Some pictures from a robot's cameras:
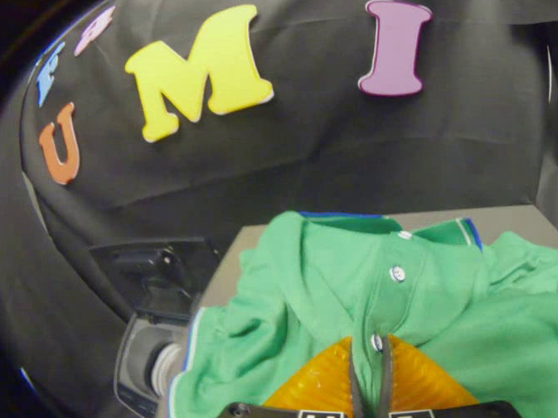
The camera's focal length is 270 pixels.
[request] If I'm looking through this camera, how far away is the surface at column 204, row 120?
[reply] 58.7 cm.
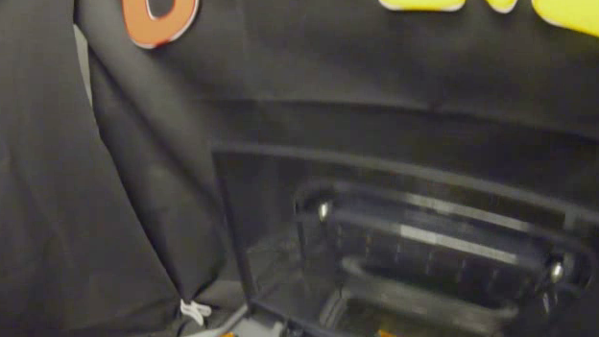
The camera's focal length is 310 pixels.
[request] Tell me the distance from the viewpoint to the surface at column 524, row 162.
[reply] 38.2 cm.
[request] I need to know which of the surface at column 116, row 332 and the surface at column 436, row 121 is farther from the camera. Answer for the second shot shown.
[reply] The surface at column 116, row 332.
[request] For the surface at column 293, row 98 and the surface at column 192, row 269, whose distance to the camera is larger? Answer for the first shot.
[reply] The surface at column 293, row 98.
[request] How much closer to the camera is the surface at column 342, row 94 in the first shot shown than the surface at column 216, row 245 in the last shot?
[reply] 42.8 cm.
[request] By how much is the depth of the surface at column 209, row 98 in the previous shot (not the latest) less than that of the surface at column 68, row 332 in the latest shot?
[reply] 19.5 cm.
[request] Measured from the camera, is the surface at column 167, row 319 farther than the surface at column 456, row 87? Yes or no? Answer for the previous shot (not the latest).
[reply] Yes.
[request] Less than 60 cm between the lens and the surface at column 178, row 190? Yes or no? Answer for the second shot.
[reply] No.
